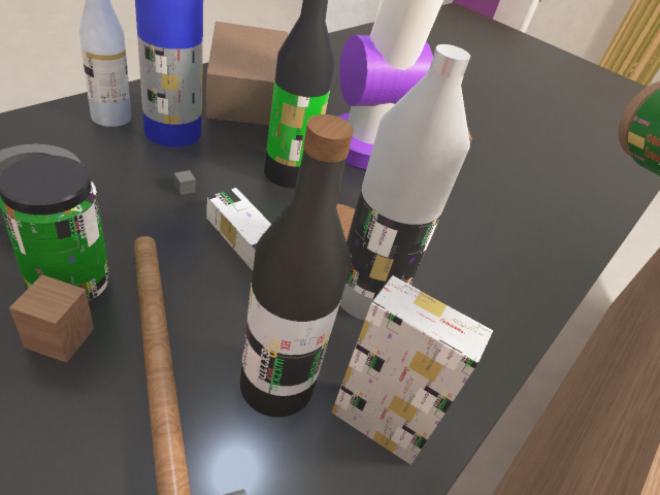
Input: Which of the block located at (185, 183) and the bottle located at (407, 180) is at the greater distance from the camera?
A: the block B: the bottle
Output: A: the block
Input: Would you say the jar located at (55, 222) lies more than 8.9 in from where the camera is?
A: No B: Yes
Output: B: Yes
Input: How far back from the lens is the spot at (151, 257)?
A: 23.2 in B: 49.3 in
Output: A: 23.2 in
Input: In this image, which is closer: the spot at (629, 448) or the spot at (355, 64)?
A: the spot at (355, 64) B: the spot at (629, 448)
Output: B: the spot at (629, 448)
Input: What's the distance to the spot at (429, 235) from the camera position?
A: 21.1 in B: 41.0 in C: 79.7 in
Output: A: 21.1 in
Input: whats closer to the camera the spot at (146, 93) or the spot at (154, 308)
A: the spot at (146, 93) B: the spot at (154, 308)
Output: B: the spot at (154, 308)
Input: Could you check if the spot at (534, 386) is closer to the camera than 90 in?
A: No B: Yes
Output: B: Yes
